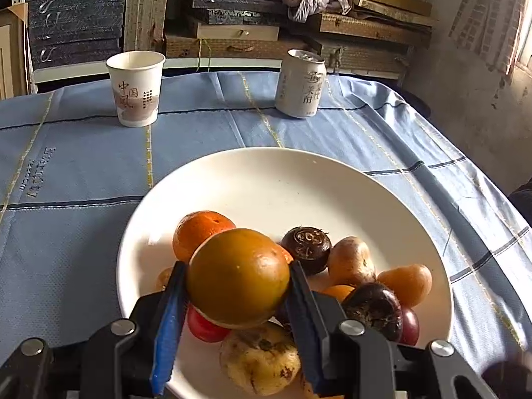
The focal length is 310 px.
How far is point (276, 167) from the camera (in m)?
0.297
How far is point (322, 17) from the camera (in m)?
1.053
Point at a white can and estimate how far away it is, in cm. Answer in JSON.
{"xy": [303, 72], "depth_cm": 38.2}
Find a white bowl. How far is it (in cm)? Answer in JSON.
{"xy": [269, 190], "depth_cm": 28.9}
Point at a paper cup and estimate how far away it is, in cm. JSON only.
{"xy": [136, 72], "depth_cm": 31.3}
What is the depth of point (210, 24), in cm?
108.1
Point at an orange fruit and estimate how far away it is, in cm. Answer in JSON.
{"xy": [197, 226], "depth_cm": 19.8}
